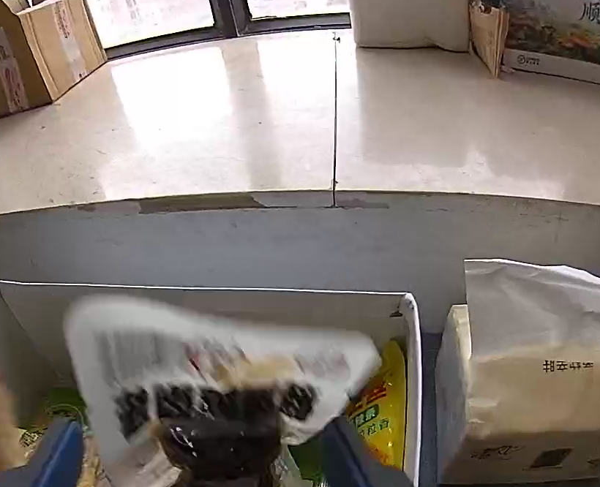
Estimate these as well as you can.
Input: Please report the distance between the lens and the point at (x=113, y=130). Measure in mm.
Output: 440mm, roughly.
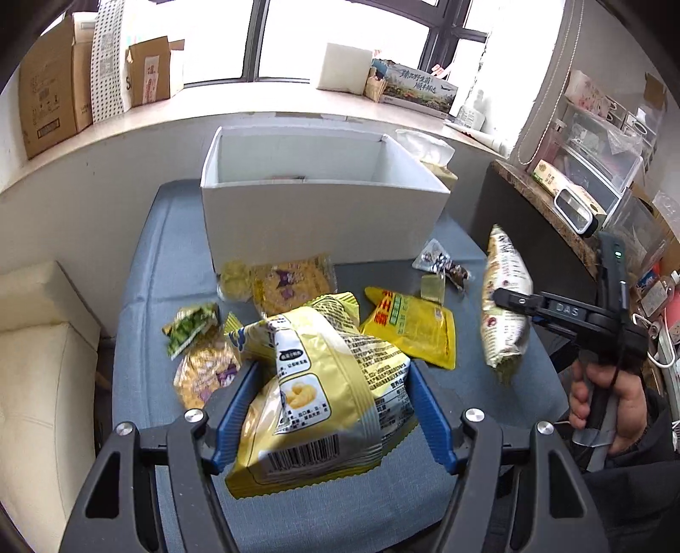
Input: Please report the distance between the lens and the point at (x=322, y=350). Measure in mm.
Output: 93mm, roughly.
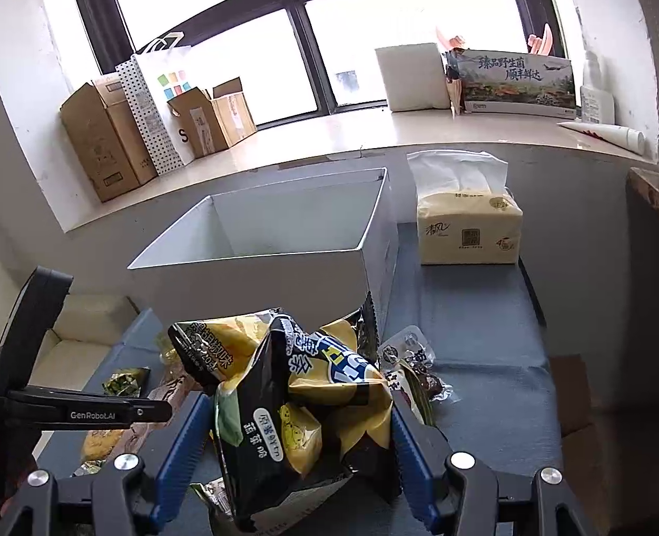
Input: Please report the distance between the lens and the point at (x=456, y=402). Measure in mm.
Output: 245mm, roughly.
